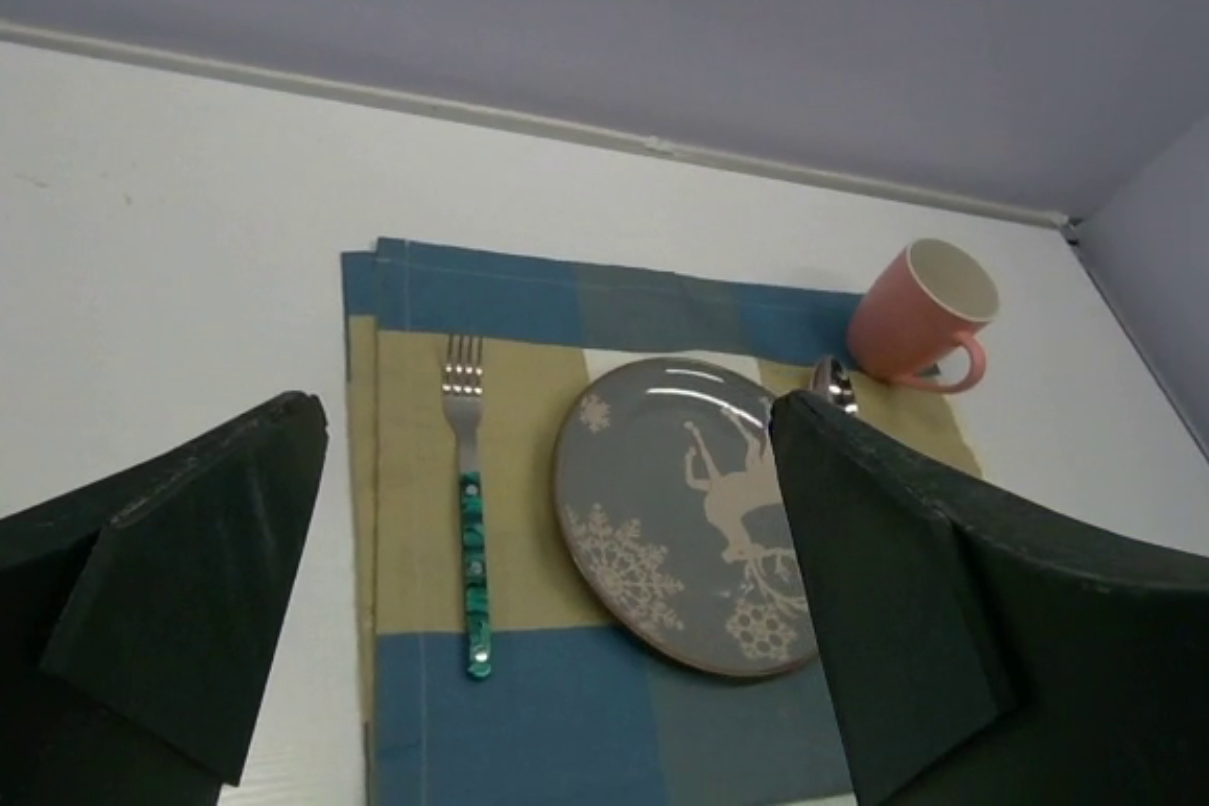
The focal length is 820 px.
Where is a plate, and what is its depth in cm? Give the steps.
Position in the image: (669, 504)
Edge pixels: (647, 359), (702, 668)
Size in the image = √((702 - 647)² + (668 - 359)²) = 314 px
Physical size ≈ 20.3 cm
Distance = focal length · physical size / size in the image = 820 · 20.3 / 314 = 53.0 cm
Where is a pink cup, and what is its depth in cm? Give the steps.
Position in the image: (923, 310)
Edge pixels: (908, 385), (943, 244)
Size in the image = √((943 - 908)² + (385 - 244)²) = 145 px
Physical size ≈ 11.6 cm
Distance = focal length · physical size / size in the image = 820 · 11.6 / 145 = 65.6 cm
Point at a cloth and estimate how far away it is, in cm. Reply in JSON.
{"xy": [581, 717], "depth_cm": 41.7}
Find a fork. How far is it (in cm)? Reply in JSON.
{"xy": [464, 347], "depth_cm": 54.2}
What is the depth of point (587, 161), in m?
0.715
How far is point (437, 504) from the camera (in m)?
0.465
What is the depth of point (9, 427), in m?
0.415
